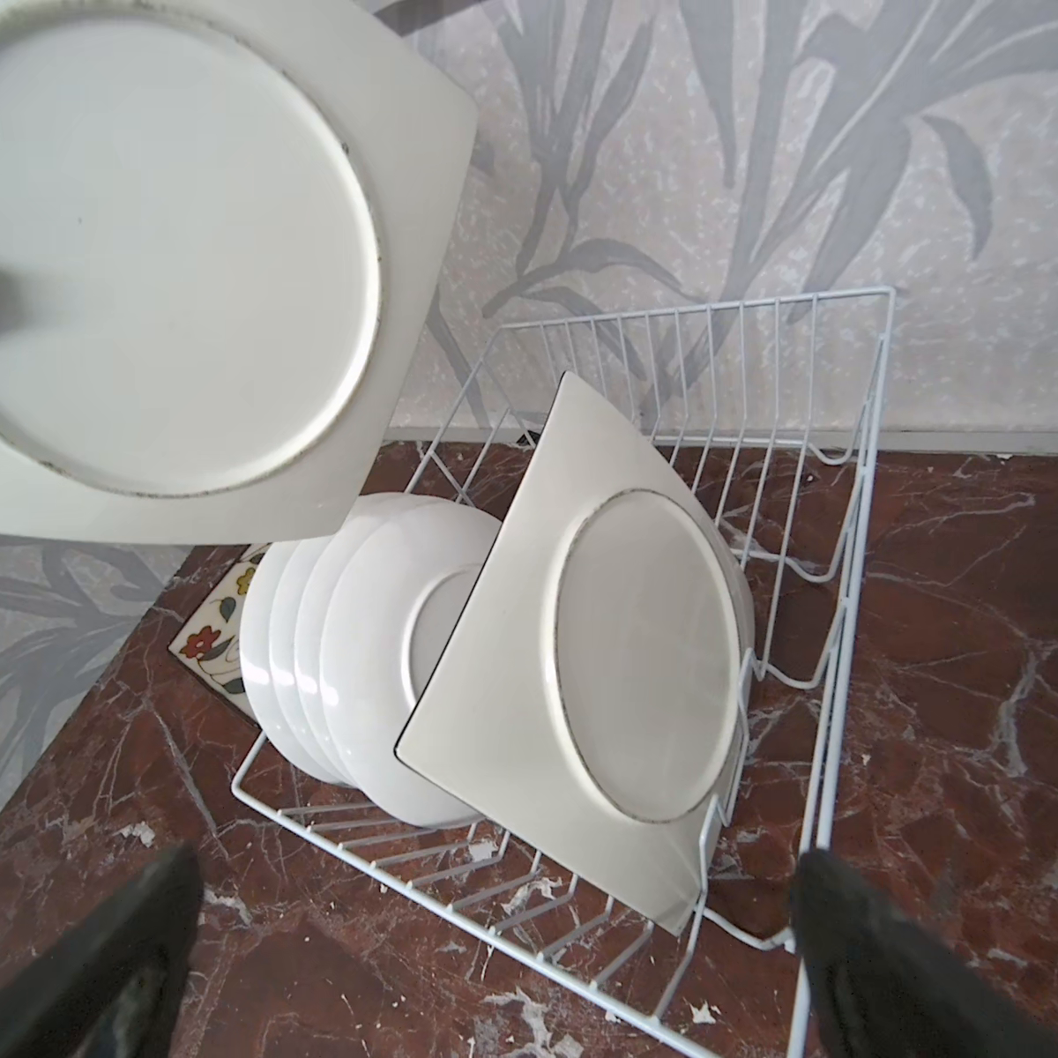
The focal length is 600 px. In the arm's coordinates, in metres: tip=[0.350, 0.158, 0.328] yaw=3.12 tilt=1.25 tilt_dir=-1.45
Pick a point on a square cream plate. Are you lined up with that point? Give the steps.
Square cream plate: at (575, 725)
Going straight down, the gripper lands at: (718, 1046)
Gap right in the image ~ -0.018 m
Gap up in the image ~ 0.096 m
Image right, in the arm's axes = (cos(yaw), sin(yaw)) = (cos(3.12), sin(3.12)) = (-1.000, 0.022)
Image up, in the arm's axes = (-sin(yaw), cos(yaw)) = (-0.022, -1.000)
Move = gap right * image right + gap up * image up = -0.018 * (-1.000, 0.022) + 0.096 * (-0.022, -1.000) = (0.016, -0.096) m
New position = tip + move = (0.350, 0.158) + (0.016, -0.096) = (0.366, 0.062) m
Distance to move = sqrt(0.016**2 + (-0.096)**2) = 0.097 m
Lined up (within 0.02 m)? 0.097 >= 0.02, so no
